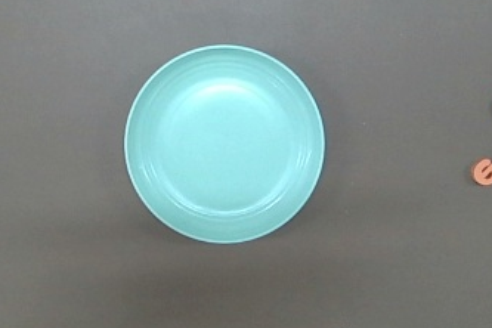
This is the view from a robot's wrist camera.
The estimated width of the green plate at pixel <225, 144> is 19 cm.
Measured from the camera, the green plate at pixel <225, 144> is 58 cm away.
